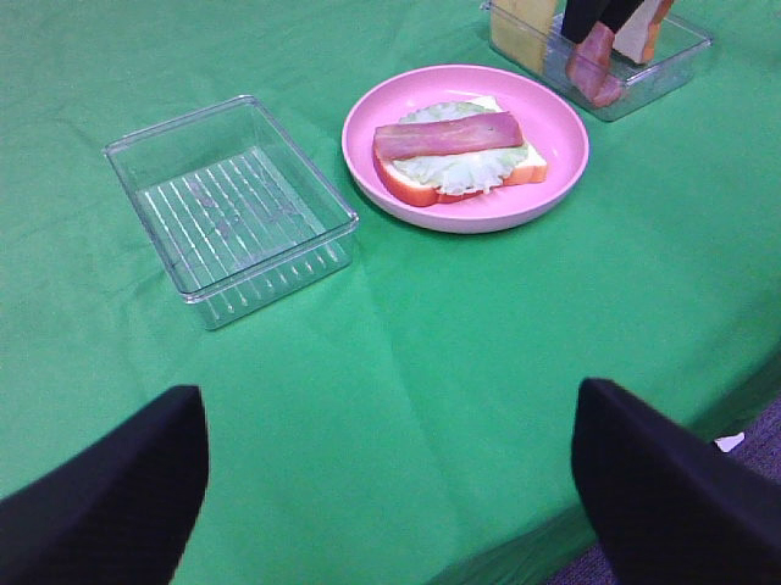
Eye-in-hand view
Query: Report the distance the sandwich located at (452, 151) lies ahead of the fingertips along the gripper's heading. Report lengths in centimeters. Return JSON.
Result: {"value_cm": 40.7}
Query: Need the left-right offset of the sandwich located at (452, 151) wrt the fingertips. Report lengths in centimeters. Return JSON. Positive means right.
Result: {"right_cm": 6.0}
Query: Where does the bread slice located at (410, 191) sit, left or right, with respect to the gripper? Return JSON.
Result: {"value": "right"}
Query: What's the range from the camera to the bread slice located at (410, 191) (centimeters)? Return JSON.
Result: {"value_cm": 49.4}
